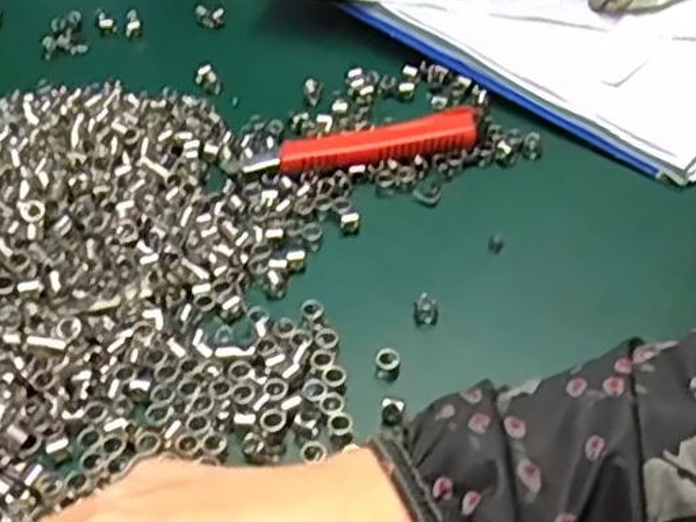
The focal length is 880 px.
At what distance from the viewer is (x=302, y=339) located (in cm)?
38.5

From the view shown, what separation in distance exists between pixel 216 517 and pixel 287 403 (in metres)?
0.108

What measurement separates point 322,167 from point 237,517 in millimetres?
246

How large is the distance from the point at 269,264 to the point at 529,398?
0.170 m

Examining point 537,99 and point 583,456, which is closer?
point 583,456

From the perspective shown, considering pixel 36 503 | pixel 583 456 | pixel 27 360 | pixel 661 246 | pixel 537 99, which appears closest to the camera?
pixel 583 456

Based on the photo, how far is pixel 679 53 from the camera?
52.3cm

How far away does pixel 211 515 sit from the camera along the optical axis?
0.830 ft

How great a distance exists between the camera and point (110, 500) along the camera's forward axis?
0.860 ft

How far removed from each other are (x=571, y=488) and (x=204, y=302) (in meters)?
0.204

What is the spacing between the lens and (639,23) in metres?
0.528

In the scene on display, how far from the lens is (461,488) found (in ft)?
0.822

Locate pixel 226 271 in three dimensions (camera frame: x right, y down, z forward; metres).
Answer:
(-0.057, 0.005, 0.415)

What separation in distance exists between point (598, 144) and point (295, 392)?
225mm

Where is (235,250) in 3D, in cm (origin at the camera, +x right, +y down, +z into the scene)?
(-5.4, -0.5, 42.5)

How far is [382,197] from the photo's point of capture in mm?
465

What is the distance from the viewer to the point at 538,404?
0.924 ft

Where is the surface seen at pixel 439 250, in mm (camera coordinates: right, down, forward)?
(46, -5, 443)

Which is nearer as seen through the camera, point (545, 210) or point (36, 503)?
point (36, 503)

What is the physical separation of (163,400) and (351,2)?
0.304m

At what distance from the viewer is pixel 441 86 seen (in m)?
0.525

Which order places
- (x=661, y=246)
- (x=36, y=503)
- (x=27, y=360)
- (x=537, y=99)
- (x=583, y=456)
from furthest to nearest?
(x=537, y=99), (x=661, y=246), (x=27, y=360), (x=36, y=503), (x=583, y=456)
